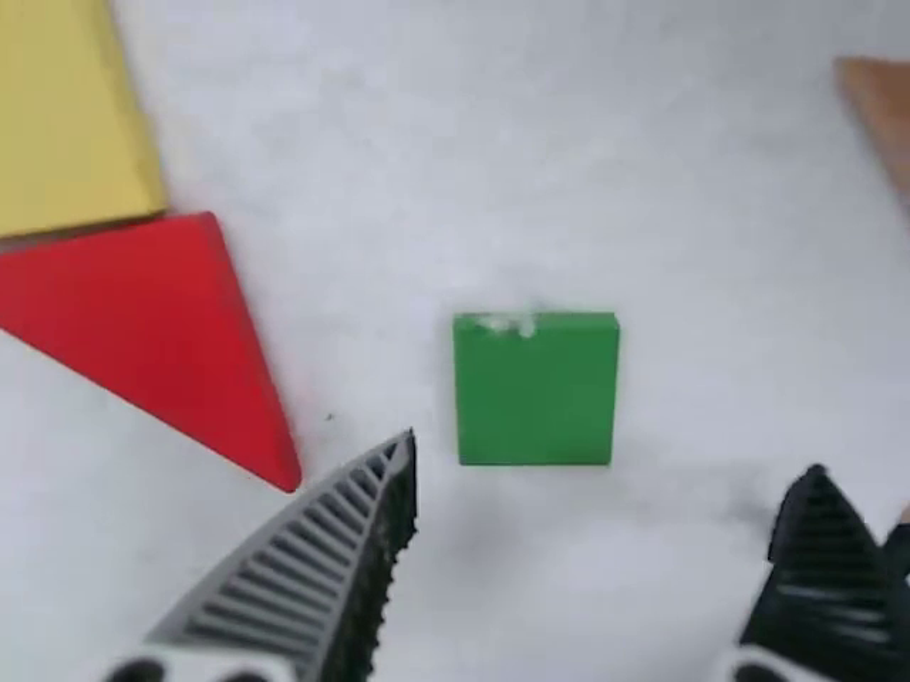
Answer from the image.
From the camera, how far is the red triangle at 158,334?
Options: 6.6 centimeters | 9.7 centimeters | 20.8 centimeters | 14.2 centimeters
14.2 centimeters
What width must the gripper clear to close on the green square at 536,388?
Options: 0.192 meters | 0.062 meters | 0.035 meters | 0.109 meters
0.035 meters
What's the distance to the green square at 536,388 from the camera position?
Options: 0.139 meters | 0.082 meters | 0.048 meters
0.139 meters
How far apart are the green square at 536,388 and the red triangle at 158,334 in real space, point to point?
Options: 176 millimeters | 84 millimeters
84 millimeters
